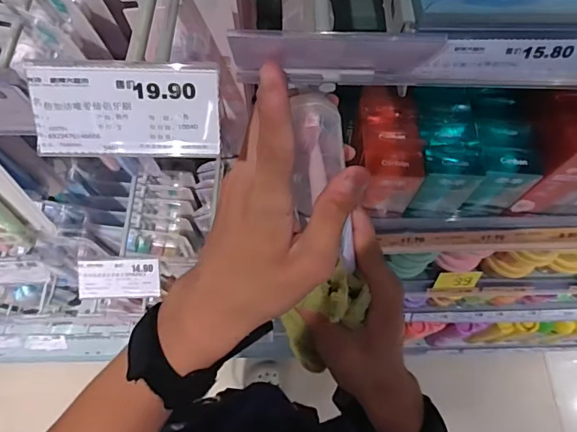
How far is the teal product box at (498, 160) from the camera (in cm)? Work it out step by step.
Edge pixels: (510, 90), (498, 214)
Real span ≈ 12.7 cm
Apparent span = √((510 - 498)² + (214 - 90)²) = 125 px
Focal length ≈ 450 px
Distance from the camera = focal length × real span / apparent span = 450 × 12.7 / 125 = 45.7 cm
